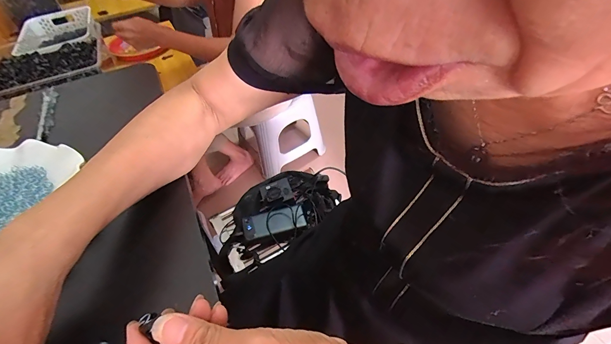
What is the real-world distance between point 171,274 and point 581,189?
360 mm

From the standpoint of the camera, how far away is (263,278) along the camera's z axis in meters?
0.486

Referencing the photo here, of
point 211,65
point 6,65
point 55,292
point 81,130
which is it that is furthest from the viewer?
point 6,65

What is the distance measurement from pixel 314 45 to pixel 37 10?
1.402 m

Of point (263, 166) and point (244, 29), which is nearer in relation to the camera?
point (244, 29)

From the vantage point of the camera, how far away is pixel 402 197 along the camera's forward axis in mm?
239

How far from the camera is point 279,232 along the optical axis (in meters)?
0.753

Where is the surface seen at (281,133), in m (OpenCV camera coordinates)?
(-0.090, -0.144, 1.171)

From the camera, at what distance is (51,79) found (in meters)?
0.699

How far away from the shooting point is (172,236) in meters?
0.343

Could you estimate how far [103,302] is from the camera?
30.0 centimetres

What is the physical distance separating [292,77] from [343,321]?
0.964 feet

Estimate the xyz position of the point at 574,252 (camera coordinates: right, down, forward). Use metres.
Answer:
(0.138, 0.041, 0.162)

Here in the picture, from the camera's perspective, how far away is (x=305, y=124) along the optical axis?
1210 millimetres

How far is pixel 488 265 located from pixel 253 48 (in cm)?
24.6

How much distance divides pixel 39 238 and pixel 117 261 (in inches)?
4.24

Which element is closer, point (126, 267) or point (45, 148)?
point (126, 267)

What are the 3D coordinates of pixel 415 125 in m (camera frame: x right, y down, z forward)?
(0.079, -0.034, 0.225)

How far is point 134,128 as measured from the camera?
0.296 metres

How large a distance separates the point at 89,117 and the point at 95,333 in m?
0.301

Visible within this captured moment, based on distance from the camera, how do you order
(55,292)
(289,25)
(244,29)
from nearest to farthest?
(55,292)
(289,25)
(244,29)

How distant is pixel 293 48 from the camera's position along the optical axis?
0.274 m

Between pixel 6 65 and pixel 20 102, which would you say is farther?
pixel 6 65
